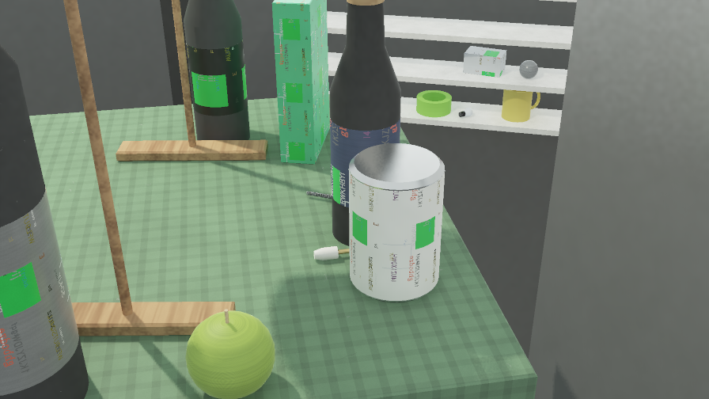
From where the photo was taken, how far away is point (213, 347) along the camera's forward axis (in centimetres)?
51.5

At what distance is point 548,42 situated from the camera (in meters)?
2.325

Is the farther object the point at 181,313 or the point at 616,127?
the point at 616,127

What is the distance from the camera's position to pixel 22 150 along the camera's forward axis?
448 mm

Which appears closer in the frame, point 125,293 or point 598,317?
point 125,293

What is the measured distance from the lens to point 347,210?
2.268 ft

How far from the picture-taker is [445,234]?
2.380ft

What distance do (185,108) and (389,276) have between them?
336 millimetres

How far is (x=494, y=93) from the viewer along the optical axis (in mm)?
2767

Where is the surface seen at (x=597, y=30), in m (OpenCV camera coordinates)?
(0.300, -0.209, 0.981)

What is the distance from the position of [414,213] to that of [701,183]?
1.189 ft

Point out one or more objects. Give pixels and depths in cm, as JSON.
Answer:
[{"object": "plug", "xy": [329, 252], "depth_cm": 68.5}, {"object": "can", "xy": [395, 221], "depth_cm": 59.5}, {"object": "box", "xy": [301, 77], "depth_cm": 79.9}]

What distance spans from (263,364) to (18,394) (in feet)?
0.503

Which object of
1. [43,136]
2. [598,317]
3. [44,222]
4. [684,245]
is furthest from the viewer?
[598,317]

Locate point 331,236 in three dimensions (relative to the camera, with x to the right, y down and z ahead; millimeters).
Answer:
(-21, 34, 724)

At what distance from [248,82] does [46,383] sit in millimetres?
2423

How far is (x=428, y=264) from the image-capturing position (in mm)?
626

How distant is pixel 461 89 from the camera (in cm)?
279.3
